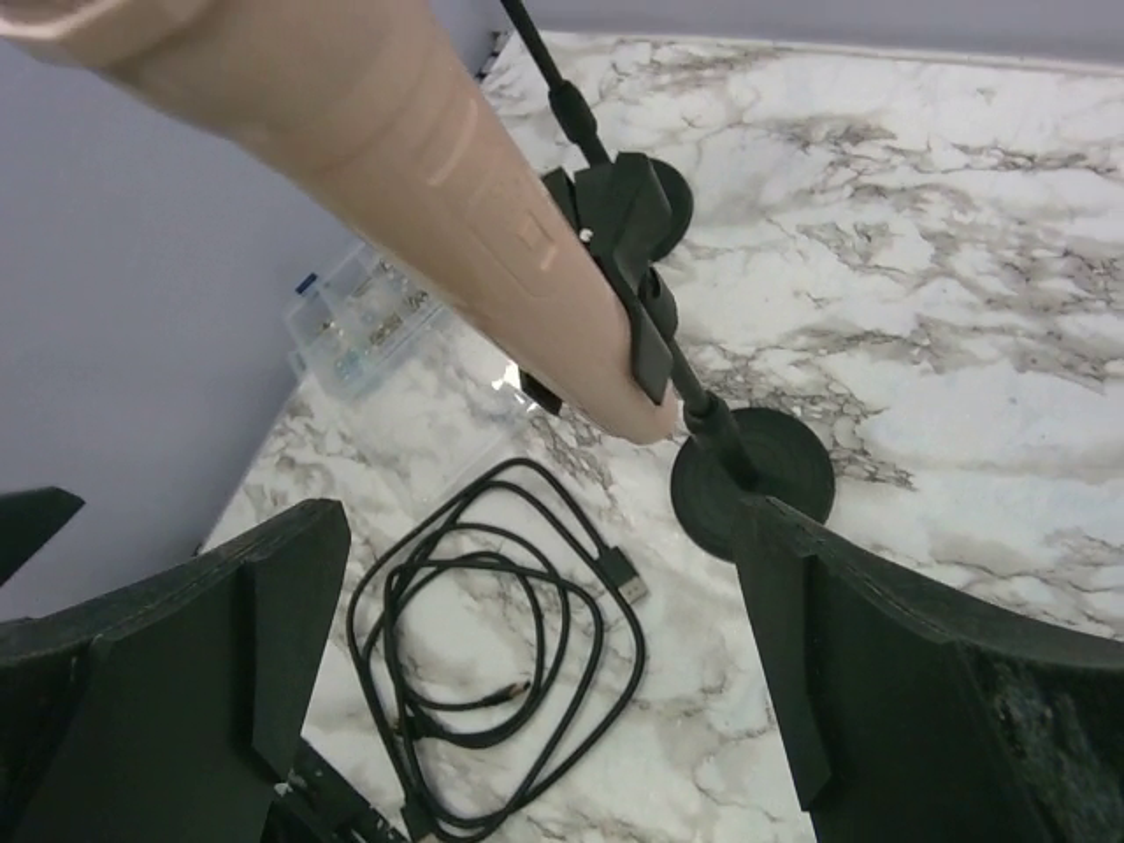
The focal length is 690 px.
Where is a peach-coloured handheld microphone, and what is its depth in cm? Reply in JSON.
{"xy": [353, 95], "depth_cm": 9.4}
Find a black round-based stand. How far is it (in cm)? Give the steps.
Location: (791, 457)
Endpoints: (674, 510), (825, 446)
Size in the image = √((825 - 674)² + (510 - 446)²) = 164 px
True size ≈ 11.0 cm
Distance from the camera = focal length · true size / size in the image = 690 · 11.0 / 164 = 46.3 cm
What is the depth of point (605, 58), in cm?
68.3
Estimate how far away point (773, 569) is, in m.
0.123
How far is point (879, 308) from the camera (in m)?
0.484
